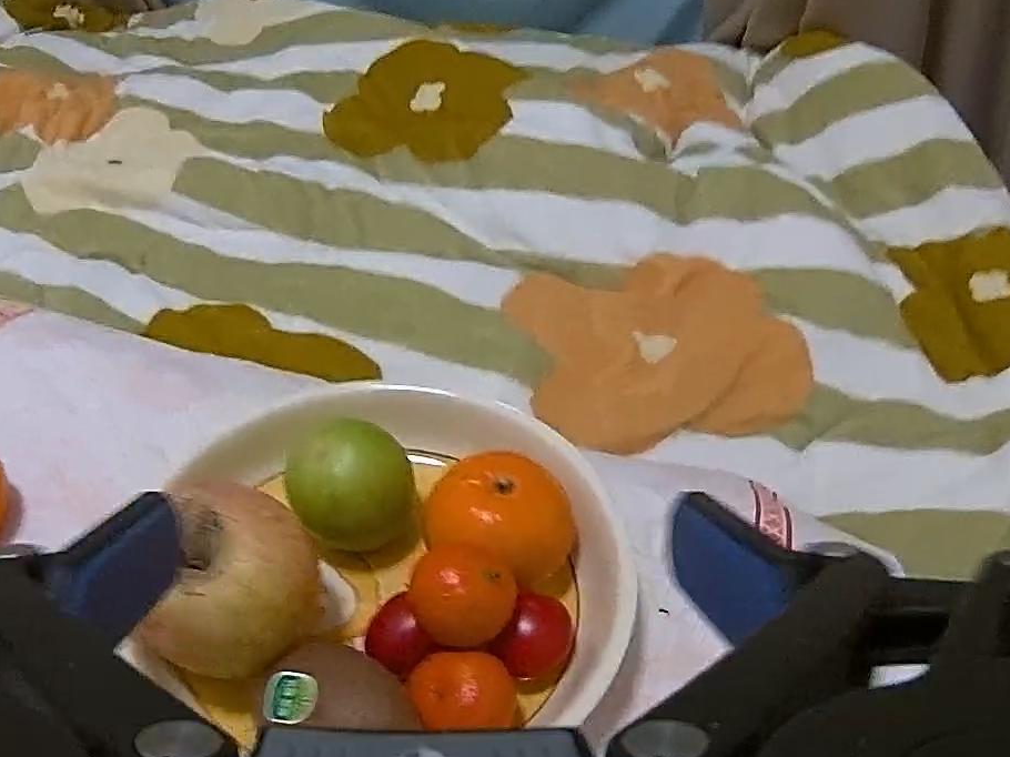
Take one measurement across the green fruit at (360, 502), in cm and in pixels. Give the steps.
True size ≈ 5.4 cm
Opposite edges: (318, 428), (385, 544)
Size in the image = √((385 - 318)² + (544 - 428)²) = 134 px
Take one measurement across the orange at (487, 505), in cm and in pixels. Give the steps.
True size ≈ 5.8 cm
Opposite edges: (436, 482), (575, 544)
Size in the image = √((575 - 436)² + (544 - 482)²) = 152 px
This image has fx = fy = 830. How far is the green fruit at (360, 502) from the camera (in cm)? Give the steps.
Distance = focal length × true size / size in the image = 830 × 5.4 / 134 = 33.4 cm
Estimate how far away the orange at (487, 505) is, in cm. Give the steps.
Distance = focal length × true size / size in the image = 830 × 5.8 / 152 = 31.7 cm
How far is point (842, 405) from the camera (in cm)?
61.4
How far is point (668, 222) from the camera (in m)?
0.796
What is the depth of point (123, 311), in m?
0.802
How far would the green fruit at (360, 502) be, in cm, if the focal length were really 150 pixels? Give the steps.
Distance = focal length × true size / size in the image = 150 × 5.4 / 134 = 6.0 cm
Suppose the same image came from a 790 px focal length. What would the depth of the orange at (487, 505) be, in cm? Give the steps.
Distance = focal length × true size / size in the image = 790 × 5.8 / 152 = 30.1 cm
